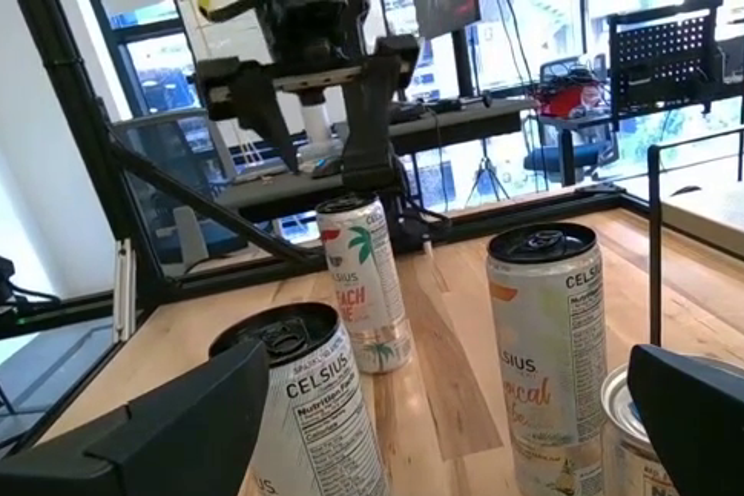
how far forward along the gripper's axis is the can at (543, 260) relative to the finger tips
~12.3cm

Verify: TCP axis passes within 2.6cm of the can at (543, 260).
No

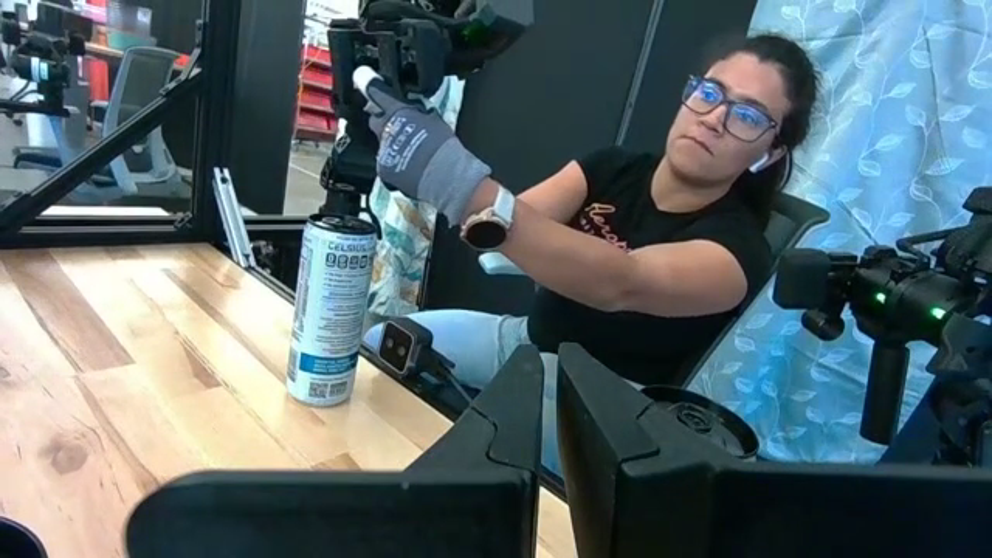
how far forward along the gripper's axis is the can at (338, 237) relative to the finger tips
~28.3cm

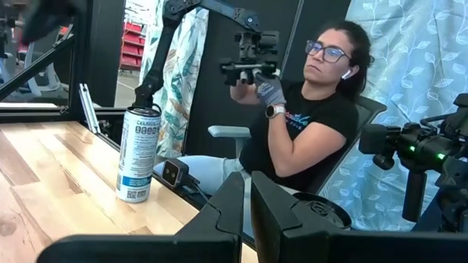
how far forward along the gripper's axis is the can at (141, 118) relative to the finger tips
~28.4cm

